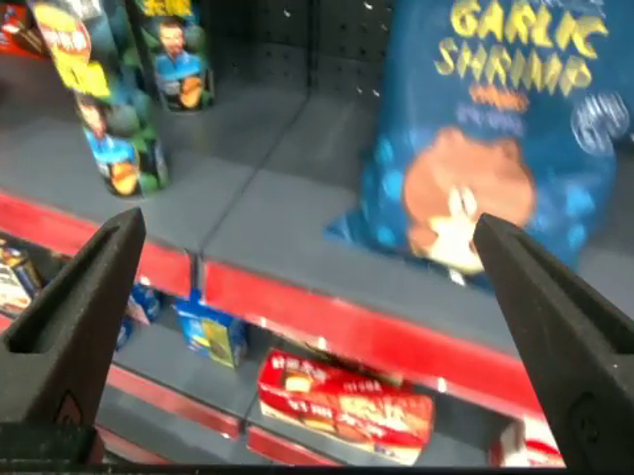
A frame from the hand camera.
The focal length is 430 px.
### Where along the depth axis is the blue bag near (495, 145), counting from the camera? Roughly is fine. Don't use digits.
three hundred two millimetres

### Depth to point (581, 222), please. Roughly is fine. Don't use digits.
two hundred ninety-nine millimetres

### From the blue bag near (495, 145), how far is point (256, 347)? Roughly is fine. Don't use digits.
five hundred seventy-six millimetres

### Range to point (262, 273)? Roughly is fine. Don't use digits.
three hundred sixty-three millimetres

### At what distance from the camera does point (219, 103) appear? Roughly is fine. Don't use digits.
five hundred forty millimetres

